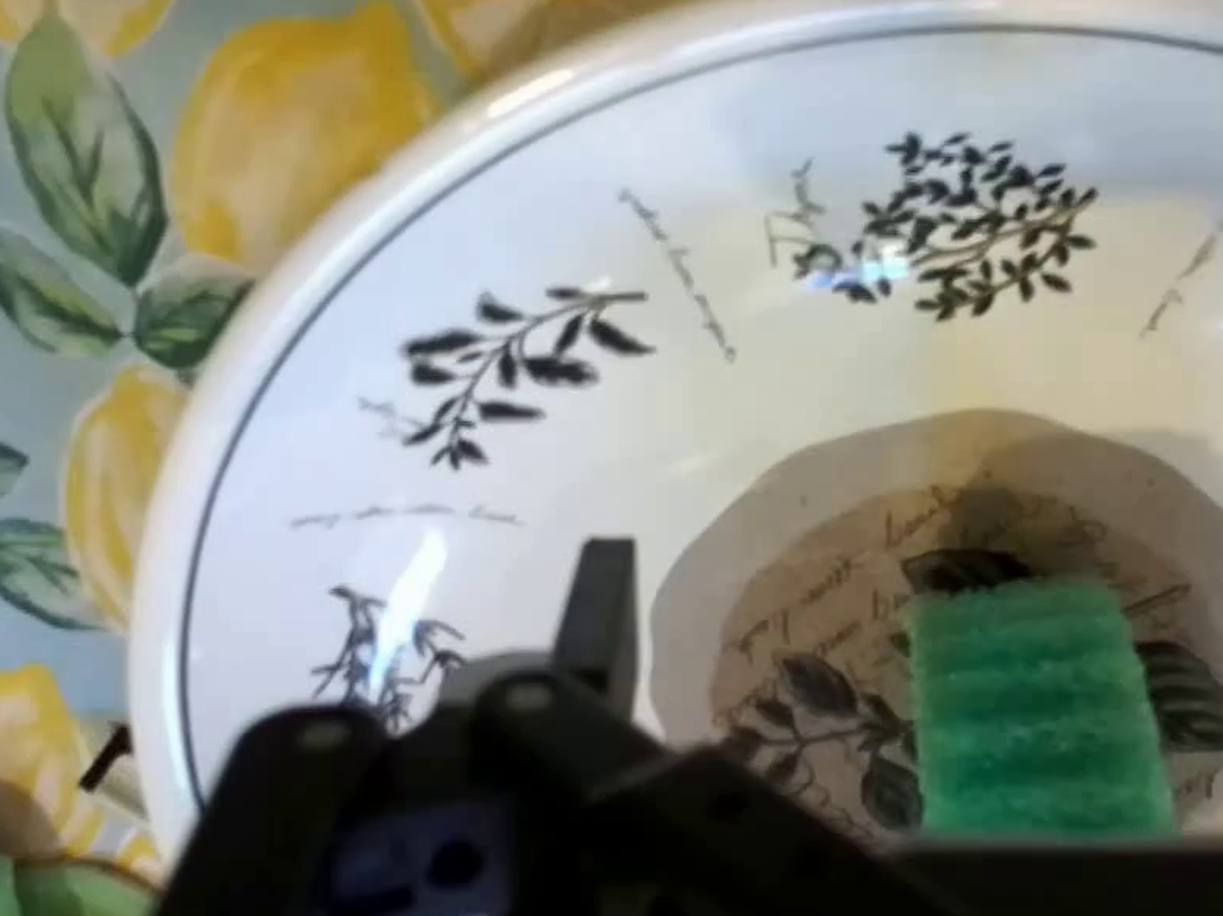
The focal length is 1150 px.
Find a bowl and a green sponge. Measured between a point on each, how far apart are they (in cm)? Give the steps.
Bowl: pixel (971, 266), depth: about 22.5 cm
Green sponge: pixel (1040, 752), depth: about 20.9 cm
Difference in the image plane: about 9.1 cm
Depth difference = 22.5 - 20.9 = 1.6 cm
Straight-line distance = sqrt(difference in the image plane^2 + depth difference^2) = sqrt(9.1^2 + 1.6^2) = 9.2 cm
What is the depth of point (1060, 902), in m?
0.089
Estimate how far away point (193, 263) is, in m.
0.274
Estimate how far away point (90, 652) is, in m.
0.324
